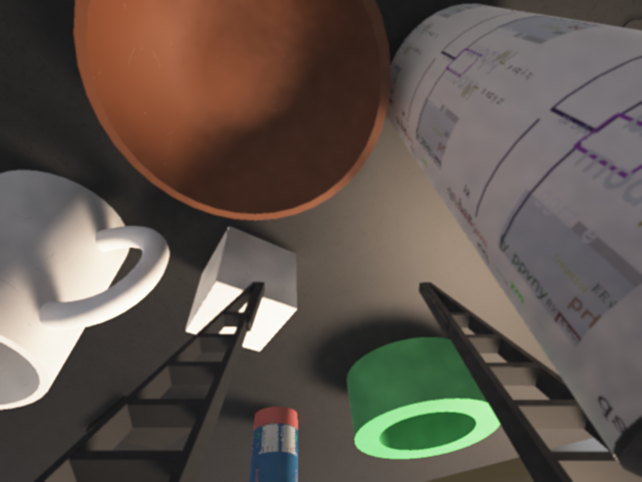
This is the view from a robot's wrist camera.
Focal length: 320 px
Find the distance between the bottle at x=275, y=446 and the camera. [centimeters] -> About 28.5 centimeters.
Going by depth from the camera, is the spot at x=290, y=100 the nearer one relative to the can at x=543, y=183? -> No.
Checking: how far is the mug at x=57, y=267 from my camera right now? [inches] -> I'd say 4.9 inches.
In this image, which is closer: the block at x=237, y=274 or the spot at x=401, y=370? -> It's the block at x=237, y=274.
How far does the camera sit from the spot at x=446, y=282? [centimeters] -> Close to 21.4 centimeters.
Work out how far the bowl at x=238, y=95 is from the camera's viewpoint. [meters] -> The depth is 0.128 meters.
